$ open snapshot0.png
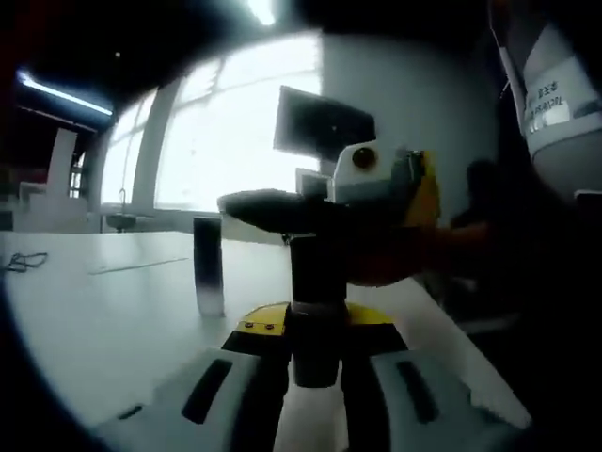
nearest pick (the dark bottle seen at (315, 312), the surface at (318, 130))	the dark bottle seen at (315, 312)
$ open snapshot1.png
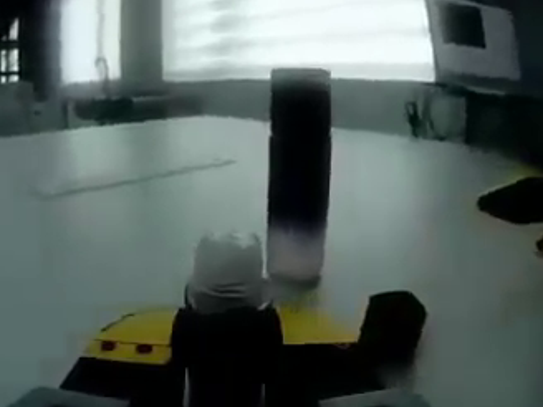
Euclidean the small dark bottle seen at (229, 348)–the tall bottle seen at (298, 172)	4 inches
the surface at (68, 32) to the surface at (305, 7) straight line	116 inches
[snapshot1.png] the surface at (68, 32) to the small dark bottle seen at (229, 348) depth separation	111 inches
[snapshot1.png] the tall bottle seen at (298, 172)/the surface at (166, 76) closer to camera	the tall bottle seen at (298, 172)
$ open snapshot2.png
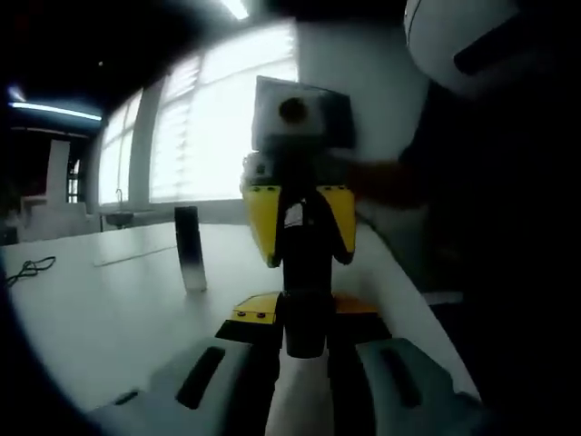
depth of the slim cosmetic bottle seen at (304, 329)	4 inches
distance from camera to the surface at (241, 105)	55 inches
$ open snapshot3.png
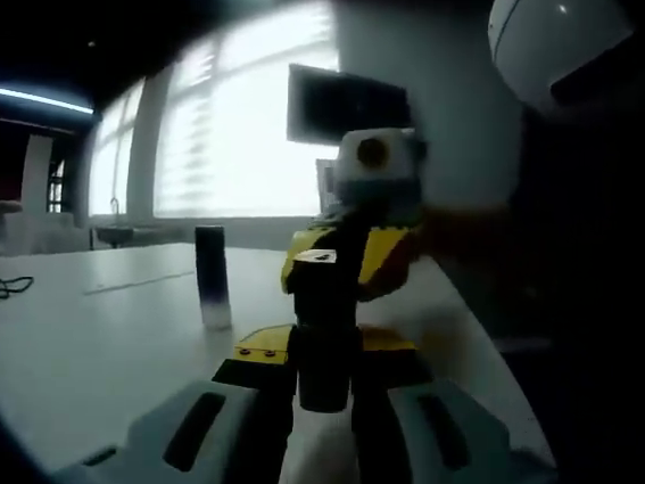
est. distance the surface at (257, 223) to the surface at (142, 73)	114 inches
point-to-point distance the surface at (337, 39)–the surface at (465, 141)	42 inches
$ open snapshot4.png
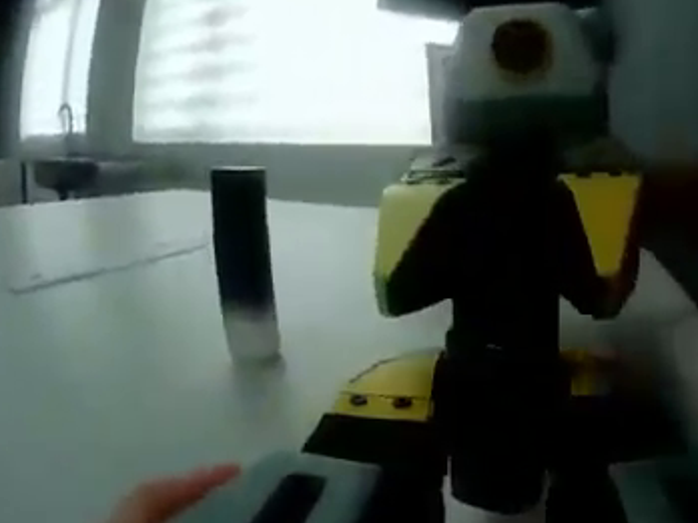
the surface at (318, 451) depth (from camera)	3 inches
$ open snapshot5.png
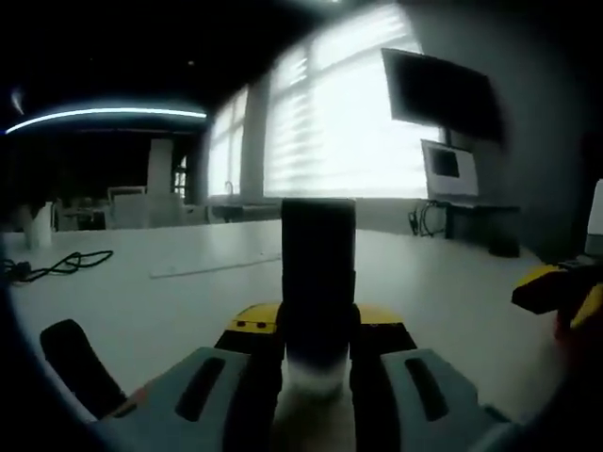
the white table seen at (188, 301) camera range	9 inches
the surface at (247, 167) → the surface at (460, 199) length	92 inches
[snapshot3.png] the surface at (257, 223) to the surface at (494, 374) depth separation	53 inches
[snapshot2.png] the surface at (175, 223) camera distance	9 inches
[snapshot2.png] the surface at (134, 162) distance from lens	73 inches
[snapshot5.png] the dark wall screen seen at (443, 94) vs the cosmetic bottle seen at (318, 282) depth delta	20 inches
